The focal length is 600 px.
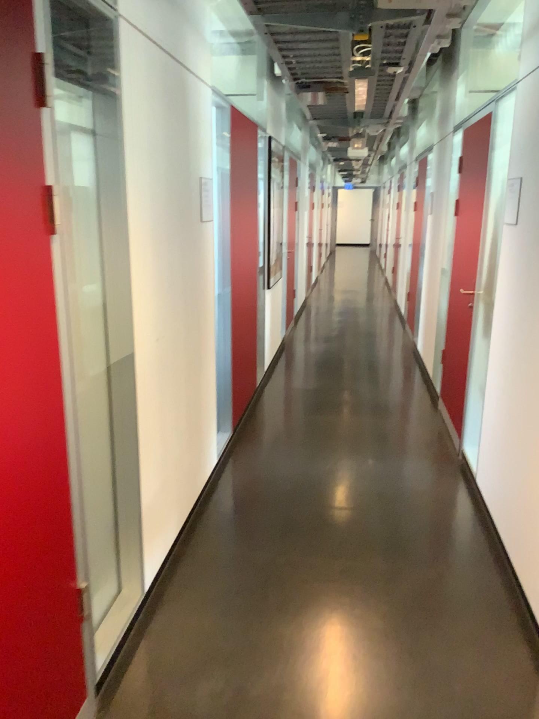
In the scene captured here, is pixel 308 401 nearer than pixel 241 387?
No

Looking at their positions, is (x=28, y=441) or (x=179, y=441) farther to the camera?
(x=179, y=441)

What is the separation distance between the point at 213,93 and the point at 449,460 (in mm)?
2590

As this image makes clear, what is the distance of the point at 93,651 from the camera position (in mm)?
1846

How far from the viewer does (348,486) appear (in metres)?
3.43

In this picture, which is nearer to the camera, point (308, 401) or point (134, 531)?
point (134, 531)

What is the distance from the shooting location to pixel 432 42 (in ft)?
9.56

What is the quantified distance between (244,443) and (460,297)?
175cm

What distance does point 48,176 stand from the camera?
57.2 inches

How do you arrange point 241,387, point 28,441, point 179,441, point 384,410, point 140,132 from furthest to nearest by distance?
point 384,410
point 241,387
point 179,441
point 140,132
point 28,441

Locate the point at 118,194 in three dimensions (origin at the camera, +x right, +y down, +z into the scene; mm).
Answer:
(-504, -528, 1999)

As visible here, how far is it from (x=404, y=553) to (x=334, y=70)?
257 cm

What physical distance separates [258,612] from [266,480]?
1154 mm

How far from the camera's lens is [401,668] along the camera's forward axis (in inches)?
82.4

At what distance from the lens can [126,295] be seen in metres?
2.09

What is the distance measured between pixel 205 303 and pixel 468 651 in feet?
6.35

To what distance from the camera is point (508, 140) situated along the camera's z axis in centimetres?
324

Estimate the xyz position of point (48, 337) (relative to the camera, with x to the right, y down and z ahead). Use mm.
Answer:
(-551, -36, 1489)

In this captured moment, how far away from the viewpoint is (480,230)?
363 centimetres

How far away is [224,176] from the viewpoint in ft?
11.5

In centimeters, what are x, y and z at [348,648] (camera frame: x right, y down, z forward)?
(29, 108, 218)

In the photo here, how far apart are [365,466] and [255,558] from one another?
1189mm

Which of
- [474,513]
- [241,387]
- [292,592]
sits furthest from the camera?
[241,387]
